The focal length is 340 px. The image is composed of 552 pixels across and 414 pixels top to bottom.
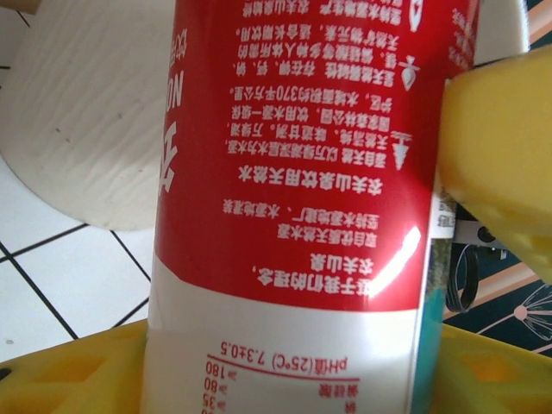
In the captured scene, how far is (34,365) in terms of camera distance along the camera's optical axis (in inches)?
2.54

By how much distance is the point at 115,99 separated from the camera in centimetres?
25.6

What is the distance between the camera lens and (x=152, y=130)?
269 mm

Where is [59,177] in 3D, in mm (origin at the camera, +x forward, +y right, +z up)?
(308, -195, 29)

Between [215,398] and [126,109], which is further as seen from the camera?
[126,109]

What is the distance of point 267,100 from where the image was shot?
0.169 feet

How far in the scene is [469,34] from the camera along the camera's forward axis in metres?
0.059

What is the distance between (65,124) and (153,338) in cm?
27.6

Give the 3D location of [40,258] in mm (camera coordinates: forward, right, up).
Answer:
(295, -204, -43)

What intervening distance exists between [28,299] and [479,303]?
675 mm

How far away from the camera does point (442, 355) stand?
68 mm

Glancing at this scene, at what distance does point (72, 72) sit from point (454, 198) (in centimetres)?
29.0

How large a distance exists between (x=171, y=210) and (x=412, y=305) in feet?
0.143

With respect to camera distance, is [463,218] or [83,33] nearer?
[463,218]

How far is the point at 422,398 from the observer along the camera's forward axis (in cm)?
6.3

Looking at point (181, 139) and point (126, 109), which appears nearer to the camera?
point (181, 139)

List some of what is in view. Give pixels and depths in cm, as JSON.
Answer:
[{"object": "red-label bottle", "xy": [292, 172], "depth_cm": 5.1}]

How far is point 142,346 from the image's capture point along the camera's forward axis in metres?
0.074
